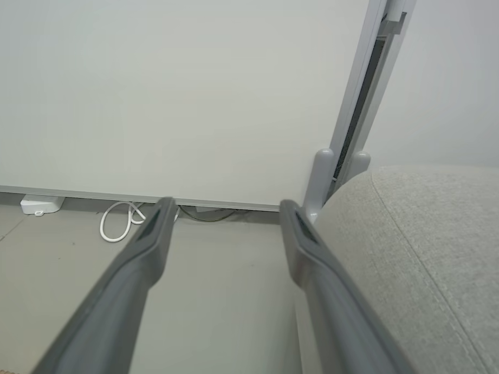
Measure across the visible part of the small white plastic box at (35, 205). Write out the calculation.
Real size ~ 10.2 cm
Endpoints: (20, 204), (60, 207)
Size in pixels = sqrt((60 - 20)**2 + (207 - 204)**2) = 40 px
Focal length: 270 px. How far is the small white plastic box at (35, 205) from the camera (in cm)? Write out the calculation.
Depth = focal length * real size / size in pixels = 270 * 10.2 / 40 = 68.8 cm
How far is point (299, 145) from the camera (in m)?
0.586
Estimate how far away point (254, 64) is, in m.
0.495
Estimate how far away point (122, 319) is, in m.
0.066
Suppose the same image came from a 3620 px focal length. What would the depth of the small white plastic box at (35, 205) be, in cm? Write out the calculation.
Depth = focal length * real size / size in pixels = 3620 * 10.2 / 40 = 923.1 cm
